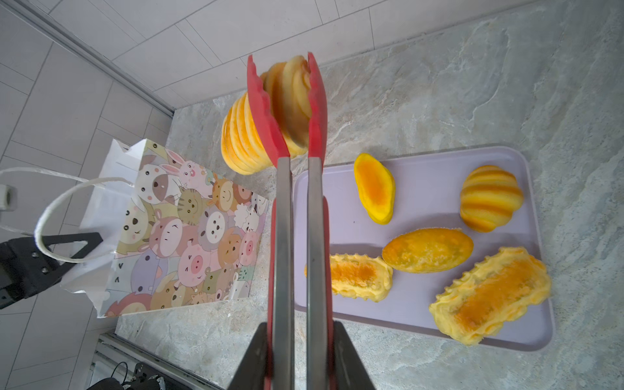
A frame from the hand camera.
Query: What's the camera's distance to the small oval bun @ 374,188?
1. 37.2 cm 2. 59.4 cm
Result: 1. 37.2 cm
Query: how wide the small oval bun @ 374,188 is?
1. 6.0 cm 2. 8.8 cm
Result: 1. 6.0 cm
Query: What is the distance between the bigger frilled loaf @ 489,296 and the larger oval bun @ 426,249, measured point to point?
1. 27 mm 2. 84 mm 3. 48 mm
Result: 2. 84 mm
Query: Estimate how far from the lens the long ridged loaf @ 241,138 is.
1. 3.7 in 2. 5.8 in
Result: 2. 5.8 in
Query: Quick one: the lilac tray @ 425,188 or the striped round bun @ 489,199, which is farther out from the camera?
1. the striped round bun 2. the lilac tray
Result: 2. the lilac tray
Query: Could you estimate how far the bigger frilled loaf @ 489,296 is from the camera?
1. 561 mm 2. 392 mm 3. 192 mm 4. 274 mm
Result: 4. 274 mm
